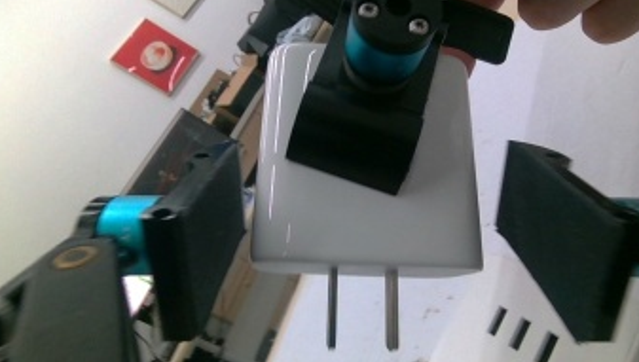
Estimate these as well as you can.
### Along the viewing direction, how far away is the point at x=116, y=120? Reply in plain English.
The depth is 3.16 meters.

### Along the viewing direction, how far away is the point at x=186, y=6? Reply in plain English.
The depth is 3.52 meters.

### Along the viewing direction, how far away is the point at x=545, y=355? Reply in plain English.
The depth is 0.15 meters.

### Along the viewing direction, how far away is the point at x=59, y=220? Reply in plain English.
The depth is 2.87 meters.

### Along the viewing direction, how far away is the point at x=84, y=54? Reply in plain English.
The depth is 3.17 meters.

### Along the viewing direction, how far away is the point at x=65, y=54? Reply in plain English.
The depth is 3.11 meters.

